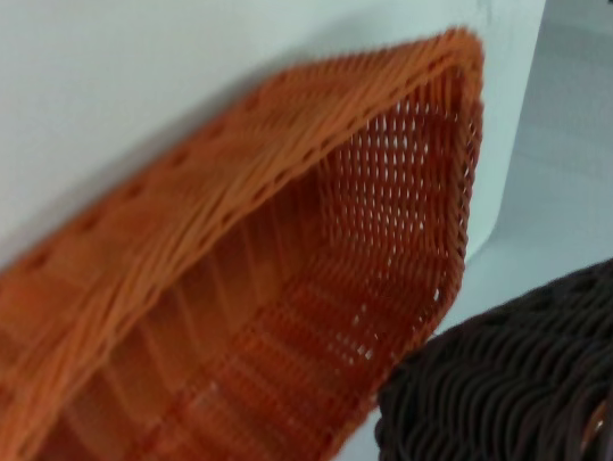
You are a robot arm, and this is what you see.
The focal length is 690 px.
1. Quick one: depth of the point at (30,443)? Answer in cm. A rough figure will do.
18 centimetres.
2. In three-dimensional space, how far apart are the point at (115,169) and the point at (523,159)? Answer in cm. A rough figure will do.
75 centimetres.
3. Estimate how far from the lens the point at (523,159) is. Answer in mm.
929 millimetres.
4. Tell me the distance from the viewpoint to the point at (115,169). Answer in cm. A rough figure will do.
29 centimetres.
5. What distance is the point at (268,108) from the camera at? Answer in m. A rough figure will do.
0.30 metres.
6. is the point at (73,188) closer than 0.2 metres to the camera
No.
